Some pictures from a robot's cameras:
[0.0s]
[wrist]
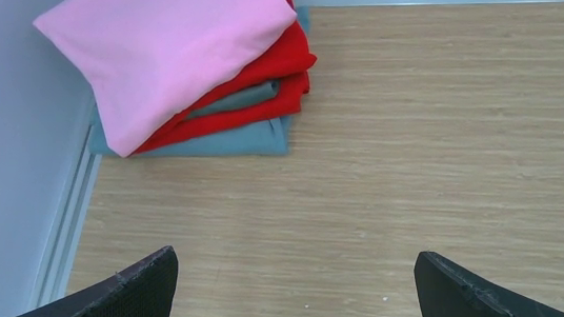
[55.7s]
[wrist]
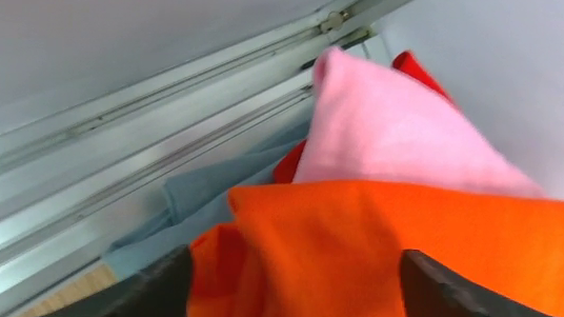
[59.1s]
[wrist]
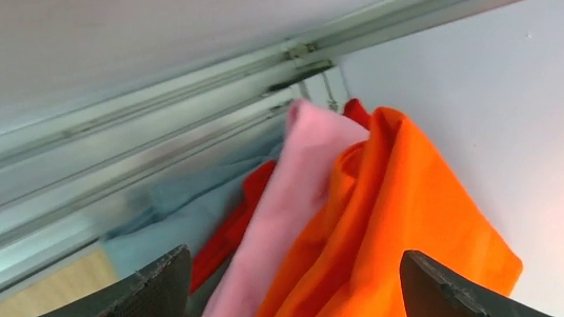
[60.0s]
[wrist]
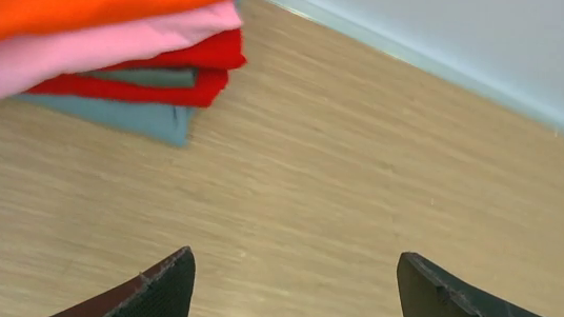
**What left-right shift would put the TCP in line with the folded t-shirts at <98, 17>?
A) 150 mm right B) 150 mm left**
B

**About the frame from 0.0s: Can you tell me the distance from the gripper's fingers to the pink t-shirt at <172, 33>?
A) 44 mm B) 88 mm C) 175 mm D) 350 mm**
D

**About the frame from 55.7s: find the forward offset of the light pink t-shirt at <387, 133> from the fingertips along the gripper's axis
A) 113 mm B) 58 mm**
B

